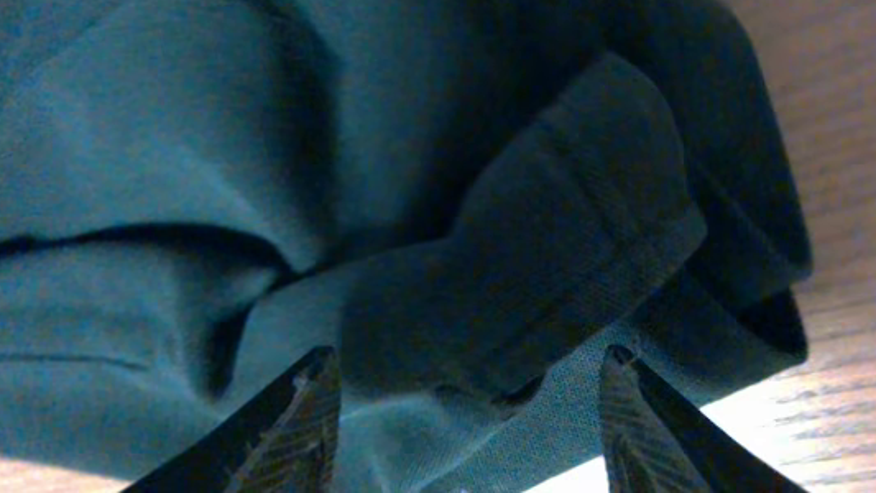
Question: What's the distance between the gripper's fingertips and the dark fabric at 372,130, in cm? Digits only.
Answer: 6.0

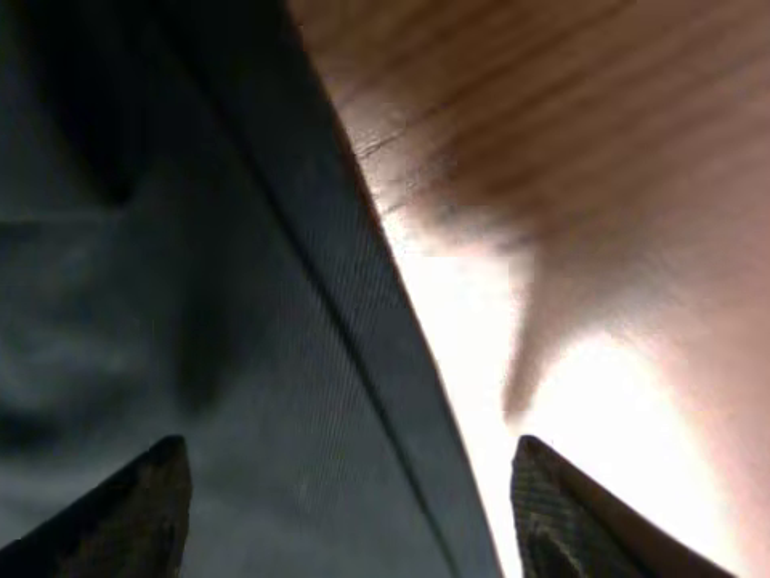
Question: What's the distance between the gripper's fingertips and the dark fabric at 89,232, in cm? Digits only.
Answer: 6.2

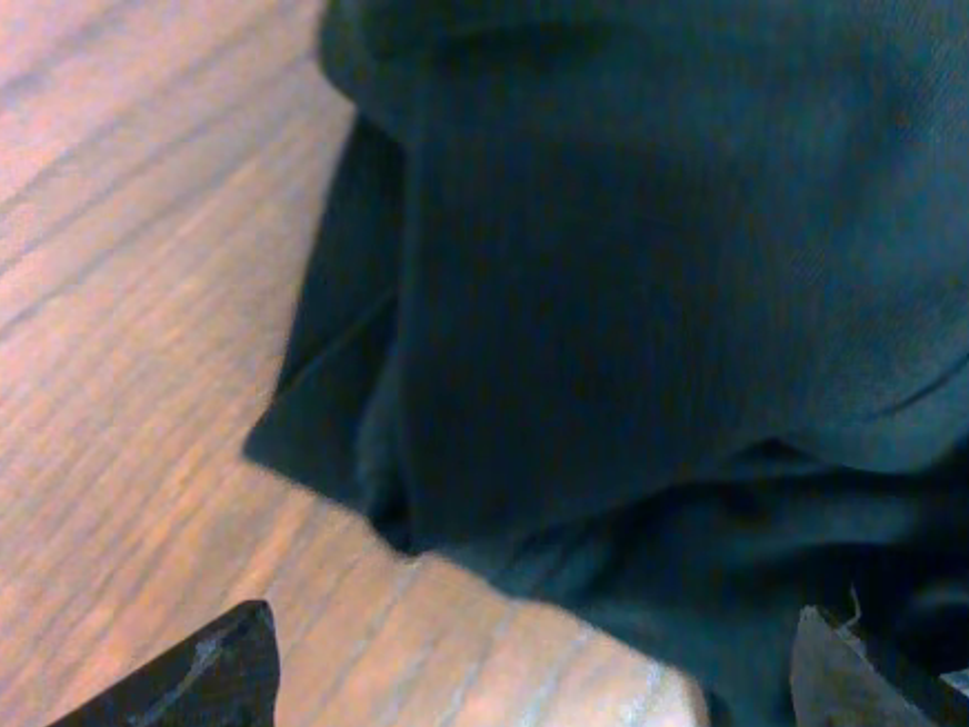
Question: What's the distance between the gripper's fingertips and the black cloth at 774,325, in cm? Digits only.
Answer: 8.8

